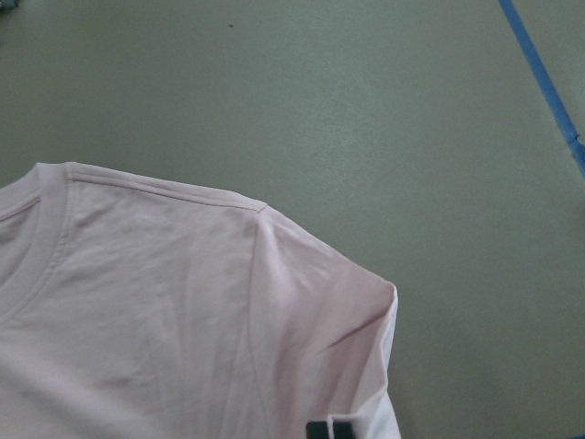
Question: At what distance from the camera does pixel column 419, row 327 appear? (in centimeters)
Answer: 24.9 cm.

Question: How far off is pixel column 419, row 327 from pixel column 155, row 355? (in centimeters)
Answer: The distance is about 15.3 cm.

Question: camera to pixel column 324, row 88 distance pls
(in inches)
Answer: Pixel column 324, row 88 sits about 12.1 in away.

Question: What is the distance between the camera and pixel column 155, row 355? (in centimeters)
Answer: 24.4 cm or so.

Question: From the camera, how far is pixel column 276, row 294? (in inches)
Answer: Estimated at 10.0 in.

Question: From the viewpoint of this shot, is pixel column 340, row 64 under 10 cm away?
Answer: No

